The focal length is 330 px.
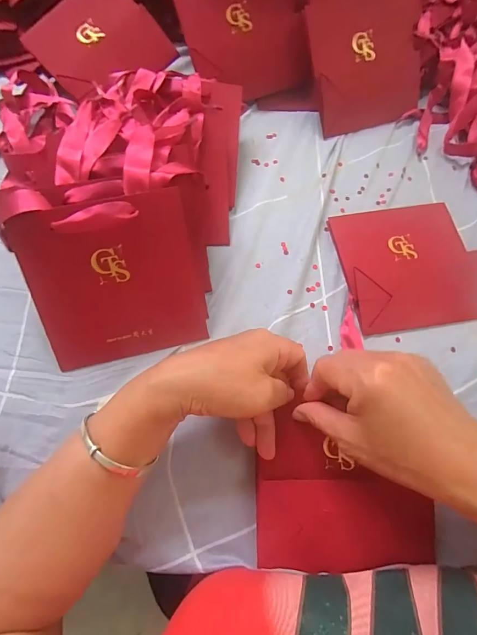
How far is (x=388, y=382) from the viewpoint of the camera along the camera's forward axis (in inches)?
7.62

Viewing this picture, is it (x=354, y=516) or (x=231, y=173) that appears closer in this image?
(x=354, y=516)

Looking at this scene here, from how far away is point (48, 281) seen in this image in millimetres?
263

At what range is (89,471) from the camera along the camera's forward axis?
205 millimetres

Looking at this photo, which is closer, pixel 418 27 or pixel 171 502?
pixel 171 502

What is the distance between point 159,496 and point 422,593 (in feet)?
0.633

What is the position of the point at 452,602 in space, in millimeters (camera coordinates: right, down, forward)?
(130, 173, 201)

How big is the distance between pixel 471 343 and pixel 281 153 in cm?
30.3

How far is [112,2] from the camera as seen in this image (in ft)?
1.349

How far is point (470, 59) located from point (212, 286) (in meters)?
0.458

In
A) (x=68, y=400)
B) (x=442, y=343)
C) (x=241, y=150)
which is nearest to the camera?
(x=68, y=400)

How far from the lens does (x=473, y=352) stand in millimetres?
328

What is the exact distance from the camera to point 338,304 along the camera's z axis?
33.7 cm

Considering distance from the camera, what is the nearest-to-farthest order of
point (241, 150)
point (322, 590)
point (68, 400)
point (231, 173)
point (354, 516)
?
point (322, 590)
point (354, 516)
point (68, 400)
point (231, 173)
point (241, 150)

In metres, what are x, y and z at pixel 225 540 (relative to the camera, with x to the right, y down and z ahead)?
(-0.011, 0.177, 0.257)

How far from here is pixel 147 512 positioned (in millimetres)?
260

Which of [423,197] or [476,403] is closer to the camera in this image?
[476,403]

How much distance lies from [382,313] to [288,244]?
0.397 feet

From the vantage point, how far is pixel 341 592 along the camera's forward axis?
21.9cm

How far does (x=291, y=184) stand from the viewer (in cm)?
39.2

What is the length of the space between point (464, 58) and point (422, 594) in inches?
23.15

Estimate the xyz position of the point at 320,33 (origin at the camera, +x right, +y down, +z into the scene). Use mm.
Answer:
(97, -339, 392)

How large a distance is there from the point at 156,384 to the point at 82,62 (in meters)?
0.443
